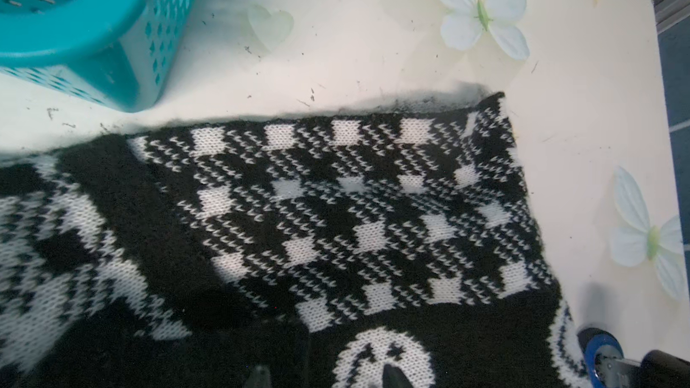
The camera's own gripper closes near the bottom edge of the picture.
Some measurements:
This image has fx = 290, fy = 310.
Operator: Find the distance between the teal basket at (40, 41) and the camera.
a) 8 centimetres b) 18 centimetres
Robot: a
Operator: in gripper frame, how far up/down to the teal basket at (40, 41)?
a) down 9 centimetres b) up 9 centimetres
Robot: b
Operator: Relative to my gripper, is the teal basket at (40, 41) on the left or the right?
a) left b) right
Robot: a
